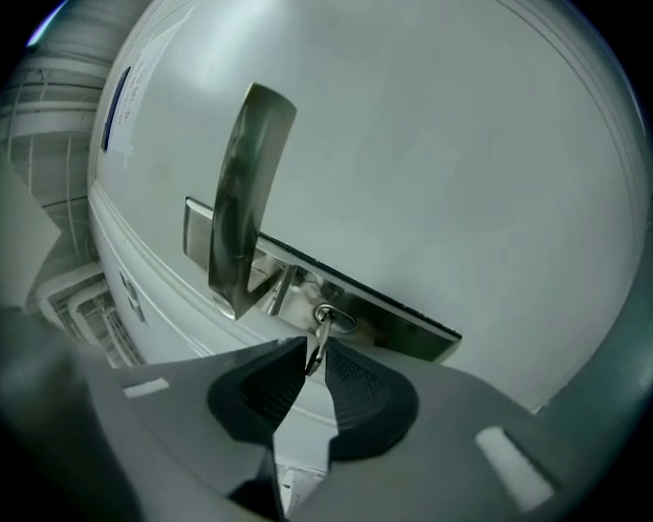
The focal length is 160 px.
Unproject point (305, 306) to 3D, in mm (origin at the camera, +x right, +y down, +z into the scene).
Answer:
(-20, 44, 147)

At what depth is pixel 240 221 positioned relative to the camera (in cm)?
6.4

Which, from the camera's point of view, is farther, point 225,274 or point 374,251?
point 374,251

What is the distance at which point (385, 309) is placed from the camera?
0.432ft

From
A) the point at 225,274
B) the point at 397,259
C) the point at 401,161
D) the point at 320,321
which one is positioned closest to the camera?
the point at 225,274

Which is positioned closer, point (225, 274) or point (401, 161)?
point (225, 274)

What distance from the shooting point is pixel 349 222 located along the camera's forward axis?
12.0cm

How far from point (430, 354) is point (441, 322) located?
0.141ft

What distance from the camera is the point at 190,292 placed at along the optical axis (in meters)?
0.193

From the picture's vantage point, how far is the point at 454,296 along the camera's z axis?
121 millimetres

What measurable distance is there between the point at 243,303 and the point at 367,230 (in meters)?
0.104

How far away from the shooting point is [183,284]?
0.193m

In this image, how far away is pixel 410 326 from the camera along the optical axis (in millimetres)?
132

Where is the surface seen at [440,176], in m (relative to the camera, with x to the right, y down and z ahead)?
(0.084, -0.062, 0.094)

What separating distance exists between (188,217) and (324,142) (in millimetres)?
167

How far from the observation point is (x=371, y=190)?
10.9 cm

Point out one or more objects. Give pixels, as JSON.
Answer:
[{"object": "key", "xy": [321, 347]}]

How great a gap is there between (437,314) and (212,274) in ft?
0.594
